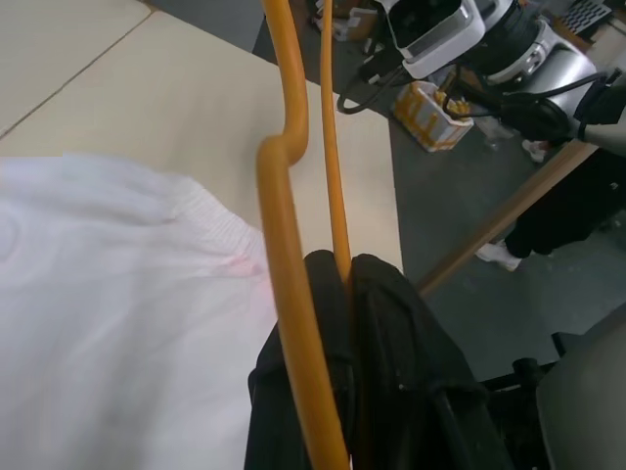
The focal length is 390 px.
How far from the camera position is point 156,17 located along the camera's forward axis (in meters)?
0.516

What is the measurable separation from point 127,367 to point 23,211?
126 millimetres

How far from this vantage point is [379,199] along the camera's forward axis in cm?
46.9

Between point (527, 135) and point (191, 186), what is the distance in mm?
289

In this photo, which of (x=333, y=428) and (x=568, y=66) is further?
(x=568, y=66)

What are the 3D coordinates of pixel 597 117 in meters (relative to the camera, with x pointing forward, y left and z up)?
(0.295, -0.222, 0.094)

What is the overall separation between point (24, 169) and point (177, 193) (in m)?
0.101

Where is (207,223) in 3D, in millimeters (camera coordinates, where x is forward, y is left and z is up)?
(311, 85, 11)

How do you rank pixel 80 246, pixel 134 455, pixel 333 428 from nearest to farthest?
pixel 333 428, pixel 134 455, pixel 80 246

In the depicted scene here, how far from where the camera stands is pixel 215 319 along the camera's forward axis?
0.268 m

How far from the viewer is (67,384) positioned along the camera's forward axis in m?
0.208

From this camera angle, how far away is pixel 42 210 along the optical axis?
25.5cm

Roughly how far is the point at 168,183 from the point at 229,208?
62 mm

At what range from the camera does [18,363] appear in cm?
20.4

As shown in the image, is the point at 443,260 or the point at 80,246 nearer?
the point at 80,246

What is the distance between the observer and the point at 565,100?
0.968 feet

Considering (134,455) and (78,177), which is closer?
(134,455)

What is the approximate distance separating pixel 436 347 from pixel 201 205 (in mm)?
280

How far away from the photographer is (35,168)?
0.841 feet

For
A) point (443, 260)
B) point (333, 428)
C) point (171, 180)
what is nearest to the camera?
point (333, 428)

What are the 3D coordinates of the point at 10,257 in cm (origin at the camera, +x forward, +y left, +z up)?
(23.3, 18.6, -1.2)

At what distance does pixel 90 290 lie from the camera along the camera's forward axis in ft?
0.794

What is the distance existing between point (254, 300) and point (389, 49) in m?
0.195
